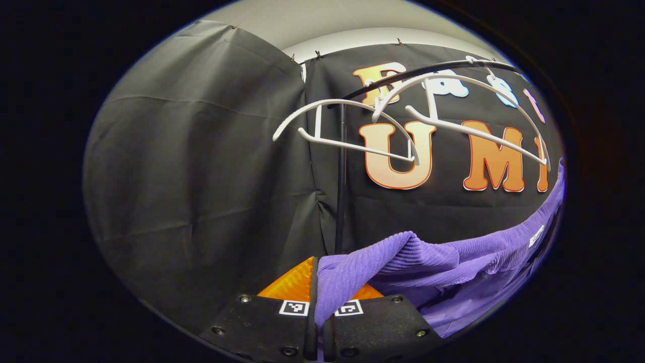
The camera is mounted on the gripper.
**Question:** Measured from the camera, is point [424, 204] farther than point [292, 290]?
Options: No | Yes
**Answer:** Yes

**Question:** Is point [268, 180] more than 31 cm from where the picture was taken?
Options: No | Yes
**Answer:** Yes

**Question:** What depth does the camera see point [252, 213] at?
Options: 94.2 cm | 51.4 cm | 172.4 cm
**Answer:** 51.4 cm

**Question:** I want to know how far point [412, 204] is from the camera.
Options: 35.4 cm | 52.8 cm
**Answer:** 52.8 cm

